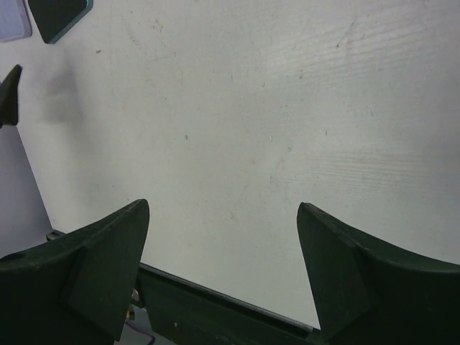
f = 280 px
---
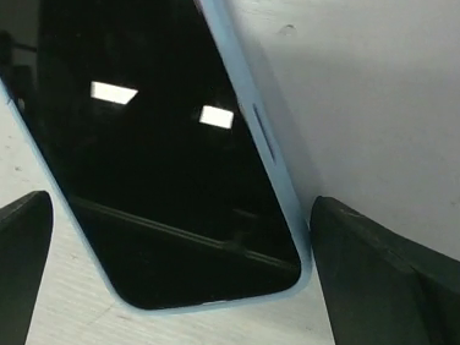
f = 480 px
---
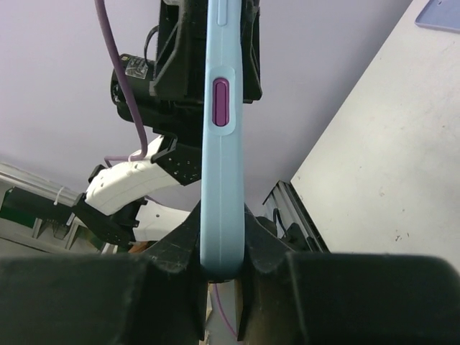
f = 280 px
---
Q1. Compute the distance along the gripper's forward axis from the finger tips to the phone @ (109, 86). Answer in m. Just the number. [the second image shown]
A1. 0.024

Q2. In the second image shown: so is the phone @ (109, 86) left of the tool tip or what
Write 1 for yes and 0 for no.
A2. 1

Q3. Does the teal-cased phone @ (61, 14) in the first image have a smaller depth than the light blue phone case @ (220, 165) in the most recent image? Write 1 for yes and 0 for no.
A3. 0

